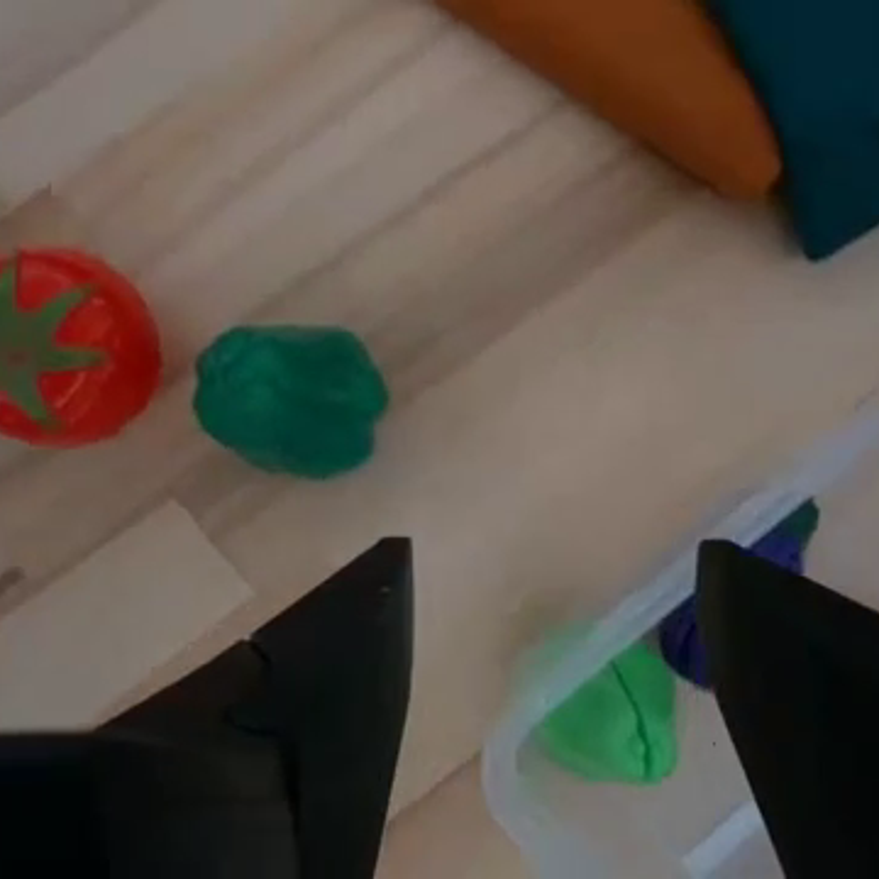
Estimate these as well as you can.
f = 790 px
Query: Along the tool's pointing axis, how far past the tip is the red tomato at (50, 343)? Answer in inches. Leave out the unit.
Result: 3.9
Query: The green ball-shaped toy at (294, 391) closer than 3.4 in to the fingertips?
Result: no
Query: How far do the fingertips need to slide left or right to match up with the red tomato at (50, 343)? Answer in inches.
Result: left: 4.7
